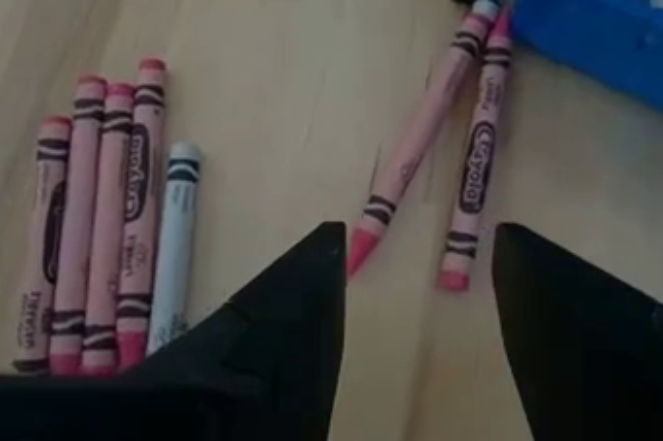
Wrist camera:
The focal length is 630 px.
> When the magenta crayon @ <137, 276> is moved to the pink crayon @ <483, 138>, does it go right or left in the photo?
right
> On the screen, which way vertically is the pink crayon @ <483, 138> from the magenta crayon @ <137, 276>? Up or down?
up
